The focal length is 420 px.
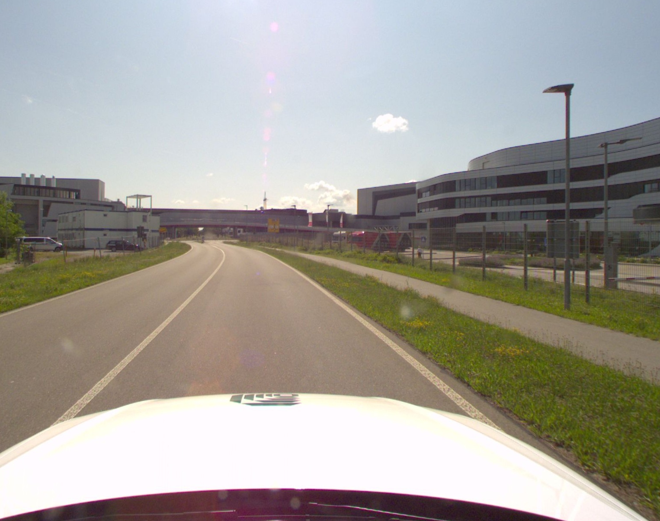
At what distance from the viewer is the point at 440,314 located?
8.69 m

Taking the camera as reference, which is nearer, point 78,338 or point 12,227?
point 78,338

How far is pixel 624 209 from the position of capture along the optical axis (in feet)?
276

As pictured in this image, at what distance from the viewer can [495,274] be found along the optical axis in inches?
675

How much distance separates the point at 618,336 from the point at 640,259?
131 inches

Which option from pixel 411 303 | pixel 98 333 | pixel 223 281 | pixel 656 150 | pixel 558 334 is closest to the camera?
pixel 98 333

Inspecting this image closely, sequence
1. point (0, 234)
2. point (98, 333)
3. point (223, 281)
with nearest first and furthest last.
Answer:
point (98, 333)
point (223, 281)
point (0, 234)

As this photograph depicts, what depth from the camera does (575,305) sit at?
37.2 ft

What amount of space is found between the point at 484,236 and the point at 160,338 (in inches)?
539

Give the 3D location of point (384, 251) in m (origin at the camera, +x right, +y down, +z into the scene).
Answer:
(3.28, -0.61, 28.12)

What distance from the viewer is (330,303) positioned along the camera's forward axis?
9662 mm

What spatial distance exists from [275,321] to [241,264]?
15.4 meters

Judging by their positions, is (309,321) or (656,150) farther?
(656,150)

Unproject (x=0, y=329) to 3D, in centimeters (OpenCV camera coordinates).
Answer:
(-572, 121, 649)

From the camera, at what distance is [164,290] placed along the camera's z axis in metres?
11.6

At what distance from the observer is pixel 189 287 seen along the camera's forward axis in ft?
40.8

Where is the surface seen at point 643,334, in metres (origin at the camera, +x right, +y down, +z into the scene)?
(5.21, 1.21, 8.30)

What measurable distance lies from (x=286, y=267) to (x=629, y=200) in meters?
83.5

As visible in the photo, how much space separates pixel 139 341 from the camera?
19.5 ft

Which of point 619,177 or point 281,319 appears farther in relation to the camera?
point 619,177

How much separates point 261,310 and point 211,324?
1616 millimetres

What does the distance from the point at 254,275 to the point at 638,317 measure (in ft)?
37.1

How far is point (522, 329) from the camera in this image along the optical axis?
7984 mm
